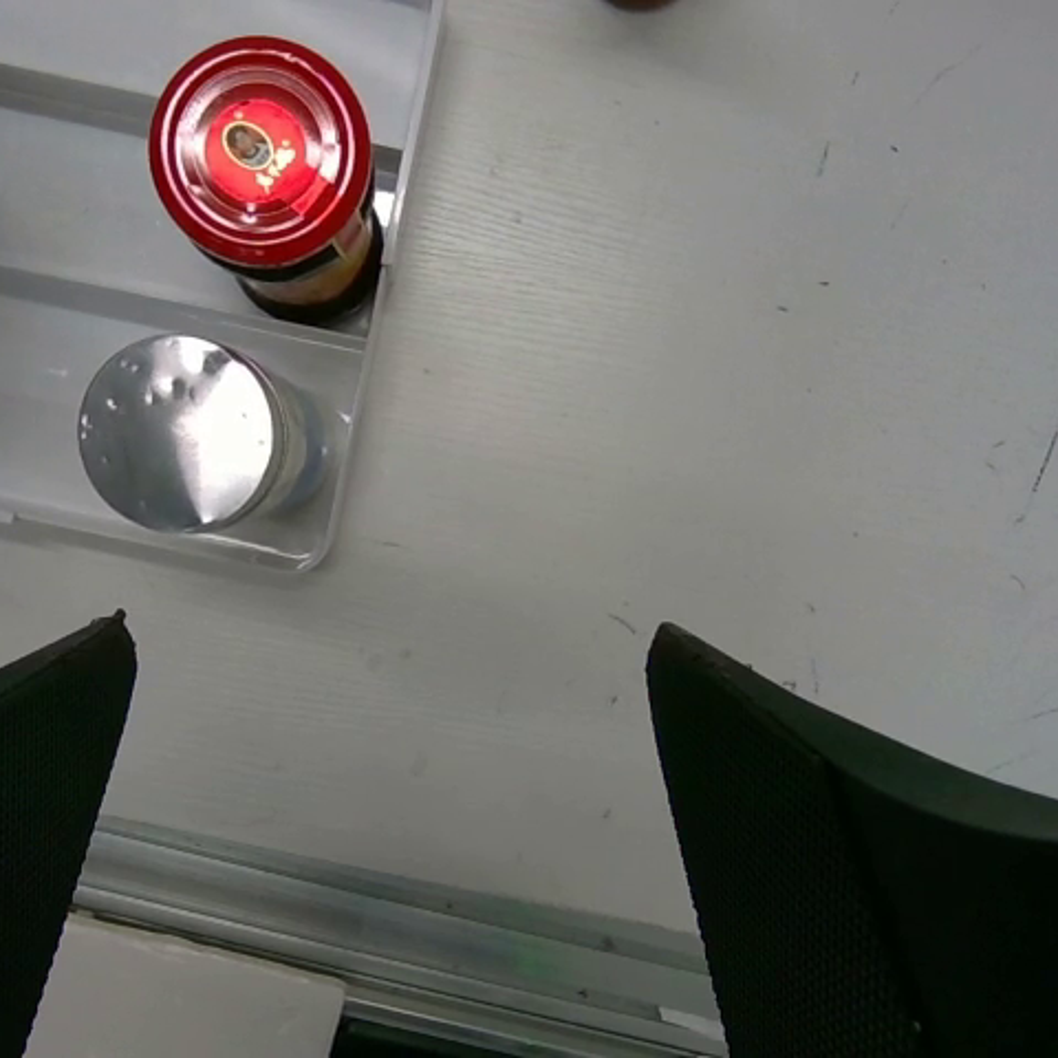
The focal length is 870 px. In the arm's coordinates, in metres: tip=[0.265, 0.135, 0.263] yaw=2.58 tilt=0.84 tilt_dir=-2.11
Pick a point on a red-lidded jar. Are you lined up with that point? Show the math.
Red-lidded jar: at (258, 137)
Going straight down, the gripper lands at: (420, 550)
Offset right in the image ≈ -0.045 m
Offset up in the image ≈ 0.130 m
Image right, in the arm's axes = (cos(yaw), sin(yaw)) = (cos(2.58), sin(2.58)) = (-0.846, 0.533)
Image up, in the arm's axes = (-sin(yaw), cos(yaw)) = (-0.533, -0.846)
Move = offset right × image right + offset up × image up = -0.045 × (-0.846, 0.533) + 0.130 × (-0.533, -0.846) = (-0.031, -0.134) m
Goal = tip + move = (0.265, 0.135) + (-0.031, -0.134) = (0.234, 0.001) m
Length of the move = √((-0.031)² + (-0.134)²) = 0.138 m
Lined up (within 0.02 m)? 0.138 ≥ 0.02, so no
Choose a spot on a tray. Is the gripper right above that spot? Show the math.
Tray: at (58, 263)
Going straight down, the gripper lands at: (420, 550)
Offset right in the image ≈ -0.165 m
Offset up in the image ≈ 0.129 m
Image right, in the arm's axes = (cos(yaw), sin(yaw)) = (cos(2.58), sin(2.58)) = (-0.846, 0.533)
Image up, in the arm's axes = (-sin(yaw), cos(yaw)) = (-0.533, -0.846)
Move = offset right × image right + offset up × image up = -0.165 × (-0.846, 0.533) + 0.129 × (-0.533, -0.846) = (0.071, -0.197) m
Goal = tip + move = (0.265, 0.135) + (0.071, -0.197) = (0.336, -0.062) m
Length of the move = √(0.071² + (-0.197)²) = 0.209 m
Lined up (within 0.02 m)? 0.209 ≥ 0.02, so no
